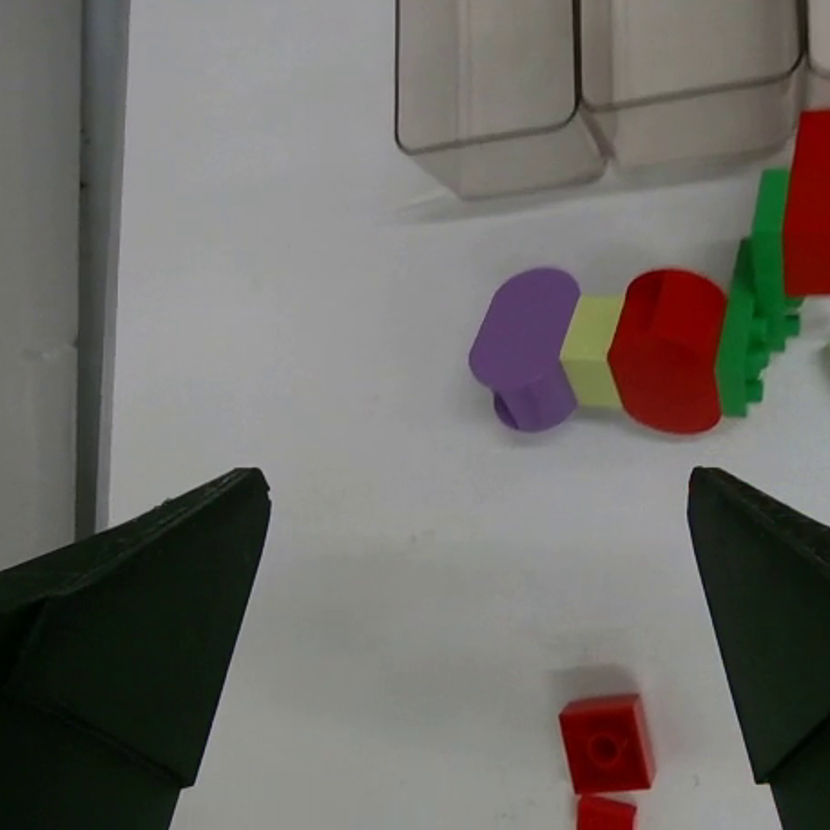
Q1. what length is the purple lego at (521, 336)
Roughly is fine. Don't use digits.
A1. Seven centimetres.

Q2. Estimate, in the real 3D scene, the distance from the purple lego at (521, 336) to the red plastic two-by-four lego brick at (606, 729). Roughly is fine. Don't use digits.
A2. Sixteen centimetres.

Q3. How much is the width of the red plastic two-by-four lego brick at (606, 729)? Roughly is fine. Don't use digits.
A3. Three centimetres.

